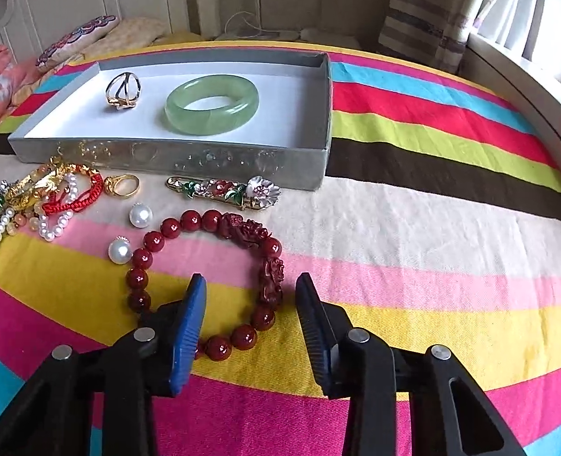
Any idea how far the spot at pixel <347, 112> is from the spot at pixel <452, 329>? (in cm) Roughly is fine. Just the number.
19
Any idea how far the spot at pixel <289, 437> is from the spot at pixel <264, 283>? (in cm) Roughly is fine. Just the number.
7
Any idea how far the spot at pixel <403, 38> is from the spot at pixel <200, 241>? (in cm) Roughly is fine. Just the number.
78
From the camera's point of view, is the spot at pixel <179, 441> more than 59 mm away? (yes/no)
Yes
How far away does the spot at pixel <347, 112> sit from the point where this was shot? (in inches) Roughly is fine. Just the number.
9
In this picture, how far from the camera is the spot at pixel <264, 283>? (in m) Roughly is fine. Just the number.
0.13
